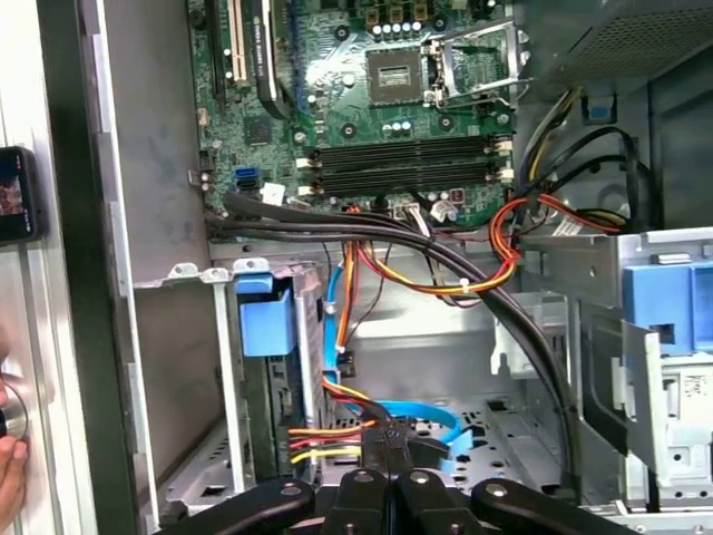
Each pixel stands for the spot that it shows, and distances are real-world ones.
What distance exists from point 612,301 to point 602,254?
0.077ft

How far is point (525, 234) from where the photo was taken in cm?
32.8

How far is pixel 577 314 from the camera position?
244 millimetres

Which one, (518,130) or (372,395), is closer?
(518,130)

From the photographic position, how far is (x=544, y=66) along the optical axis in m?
0.28

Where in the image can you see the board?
[368, 124]

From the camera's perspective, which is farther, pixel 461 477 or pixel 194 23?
pixel 194 23

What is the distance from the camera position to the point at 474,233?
1.115ft

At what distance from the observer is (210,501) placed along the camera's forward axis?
22.5 centimetres

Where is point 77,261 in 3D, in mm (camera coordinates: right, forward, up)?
(-128, 200, 5)

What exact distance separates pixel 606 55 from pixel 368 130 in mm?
164

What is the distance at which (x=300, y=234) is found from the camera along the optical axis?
0.28 m

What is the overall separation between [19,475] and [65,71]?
0.37 metres

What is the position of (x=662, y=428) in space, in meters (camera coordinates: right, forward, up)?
(0.117, 0.167, -0.060)

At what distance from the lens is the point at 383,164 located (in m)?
0.34

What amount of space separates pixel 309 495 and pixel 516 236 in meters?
0.27

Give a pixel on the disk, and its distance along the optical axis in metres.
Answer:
(269, 318), 0.213 metres

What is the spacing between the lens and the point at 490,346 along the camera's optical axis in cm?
36.4
